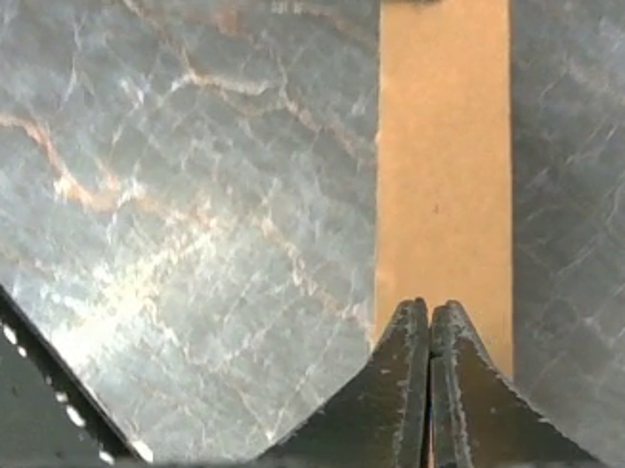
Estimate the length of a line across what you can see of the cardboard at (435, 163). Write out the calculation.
True size ≈ 3.0 cm
Edge pixels: (377, 163), (511, 163)
Apparent size = 511 - 377 = 134 px
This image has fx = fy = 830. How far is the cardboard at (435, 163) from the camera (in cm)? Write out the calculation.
Depth = focal length · true size / apparent size = 830 · 3.0 / 134 = 18.6 cm
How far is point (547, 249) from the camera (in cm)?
31.9
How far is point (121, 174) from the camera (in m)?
0.325
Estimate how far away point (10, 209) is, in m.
0.324
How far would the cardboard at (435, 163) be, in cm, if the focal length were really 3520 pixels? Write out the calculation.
Depth = focal length · true size / apparent size = 3520 · 3.0 / 134 = 78.8 cm
